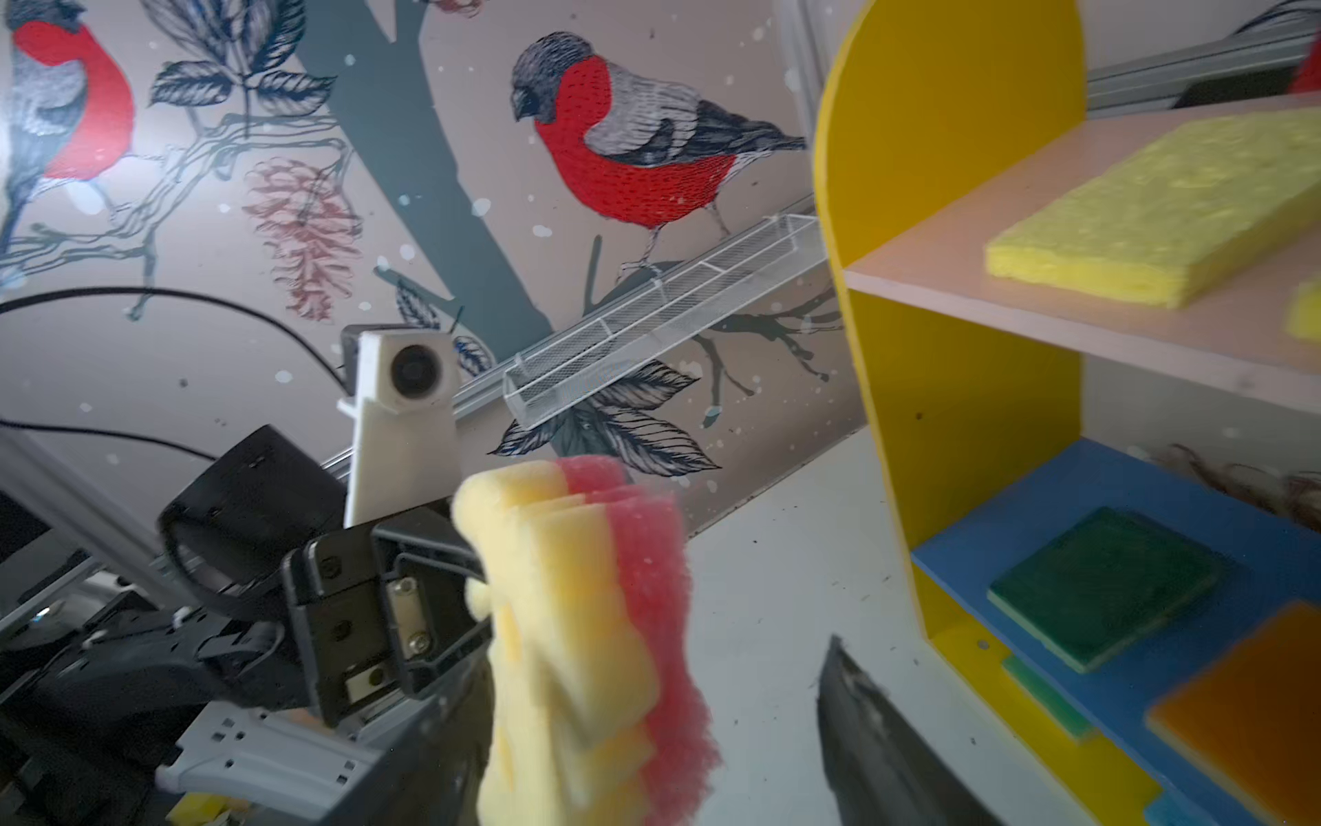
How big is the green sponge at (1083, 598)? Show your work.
Actual size ≈ 12.7 cm
Edge pixels: (1032, 634), (1178, 533)
Size in the image = sqrt((1178 - 1032)^2 + (634 - 533)^2) = 178 px
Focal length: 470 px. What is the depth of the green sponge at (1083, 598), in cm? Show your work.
Depth = focal length * actual size / size in the image = 470 * 12.7 / 178 = 33.5 cm
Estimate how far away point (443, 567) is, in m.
0.164
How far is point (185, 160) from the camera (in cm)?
48.3
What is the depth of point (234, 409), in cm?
57.1
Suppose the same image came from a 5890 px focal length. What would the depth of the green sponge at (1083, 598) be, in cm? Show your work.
Depth = focal length * actual size / size in the image = 5890 * 12.7 / 178 = 420.2 cm
